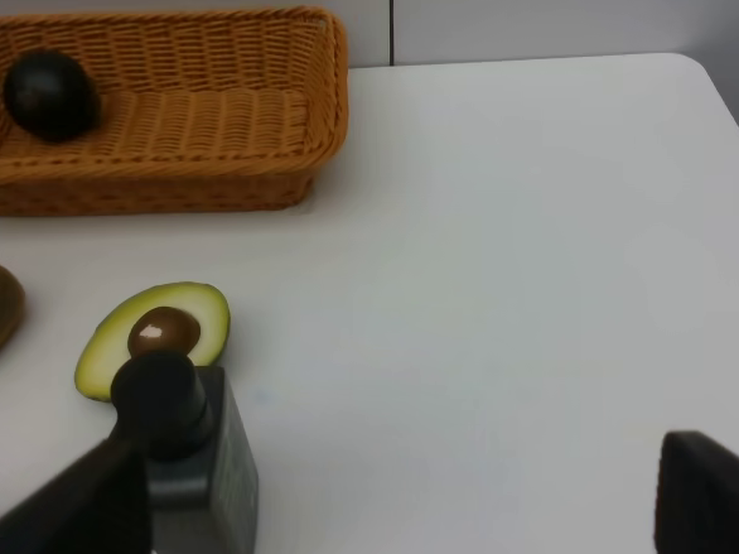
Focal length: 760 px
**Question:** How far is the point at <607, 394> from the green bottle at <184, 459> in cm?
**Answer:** 24.9 cm

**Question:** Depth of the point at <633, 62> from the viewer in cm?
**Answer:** 67.4 cm

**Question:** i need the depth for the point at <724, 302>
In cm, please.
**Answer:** 48.3 cm

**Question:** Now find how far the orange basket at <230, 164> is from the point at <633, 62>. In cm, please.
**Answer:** 39.1 cm

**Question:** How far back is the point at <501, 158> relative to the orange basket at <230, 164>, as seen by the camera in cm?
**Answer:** 10.6 cm

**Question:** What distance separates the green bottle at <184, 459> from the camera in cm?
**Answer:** 30.5 cm

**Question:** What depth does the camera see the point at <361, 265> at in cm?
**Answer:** 51.4 cm

